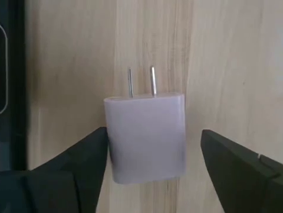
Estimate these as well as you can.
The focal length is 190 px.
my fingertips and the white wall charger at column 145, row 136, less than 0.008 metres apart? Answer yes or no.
No.
